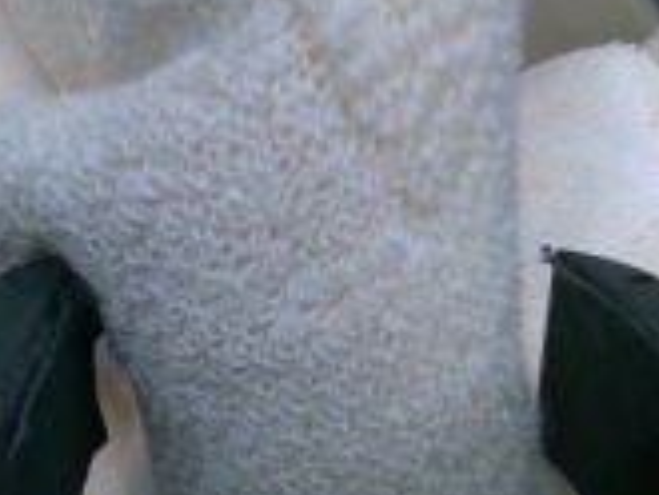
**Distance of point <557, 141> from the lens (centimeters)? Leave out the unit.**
15.0

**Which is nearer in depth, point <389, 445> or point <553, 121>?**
point <389, 445>

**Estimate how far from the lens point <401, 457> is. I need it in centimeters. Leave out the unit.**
9.8

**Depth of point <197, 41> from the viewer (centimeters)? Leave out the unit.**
8.6

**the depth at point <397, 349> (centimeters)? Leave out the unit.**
9.5

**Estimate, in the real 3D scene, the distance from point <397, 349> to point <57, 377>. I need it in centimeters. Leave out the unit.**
3.6

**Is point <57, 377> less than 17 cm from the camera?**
yep

